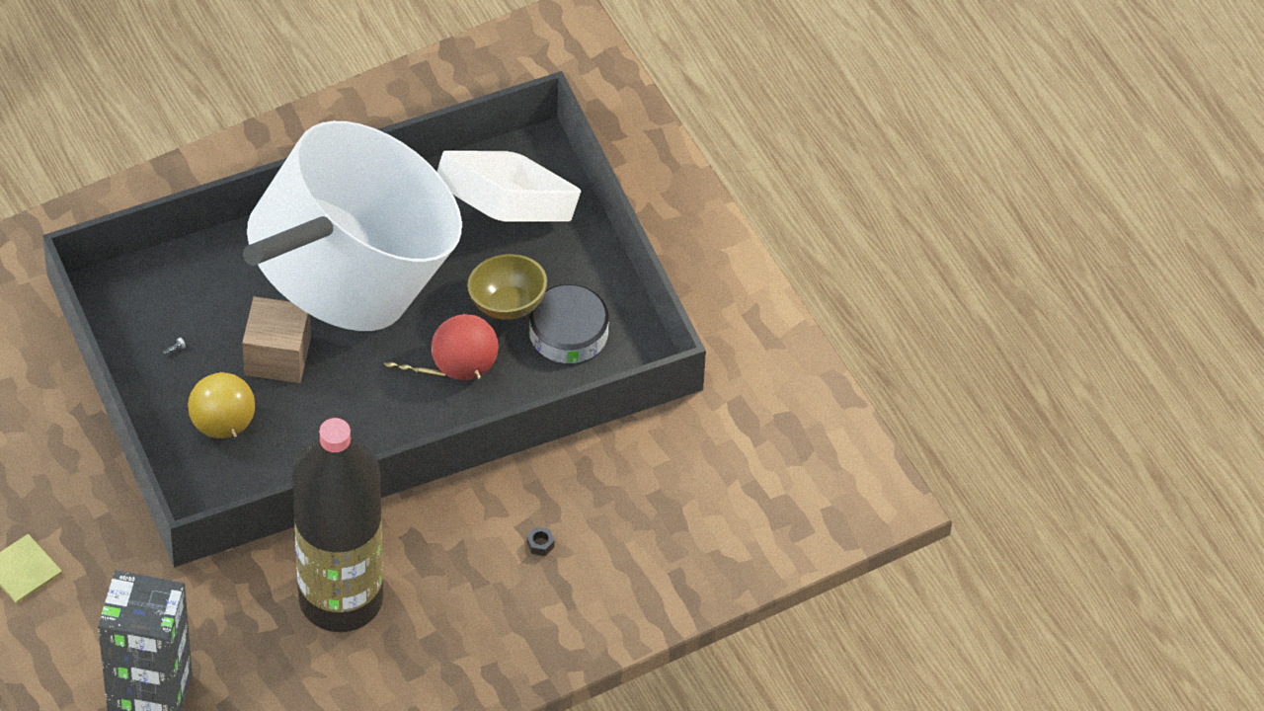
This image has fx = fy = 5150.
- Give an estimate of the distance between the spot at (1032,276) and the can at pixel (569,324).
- About 1.06 metres apart.
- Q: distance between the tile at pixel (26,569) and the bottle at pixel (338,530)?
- Around 0.39 metres, point to point.
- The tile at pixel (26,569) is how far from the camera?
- Around 5.34 metres.
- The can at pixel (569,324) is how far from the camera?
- Approximately 5.50 metres.
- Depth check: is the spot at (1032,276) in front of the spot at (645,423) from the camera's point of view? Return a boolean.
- false
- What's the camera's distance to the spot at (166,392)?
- Around 5.47 metres.
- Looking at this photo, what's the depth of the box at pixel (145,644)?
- The camera is 5.11 metres from the box at pixel (145,644).
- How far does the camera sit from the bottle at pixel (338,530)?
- Roughly 5.15 metres from the viewpoint.
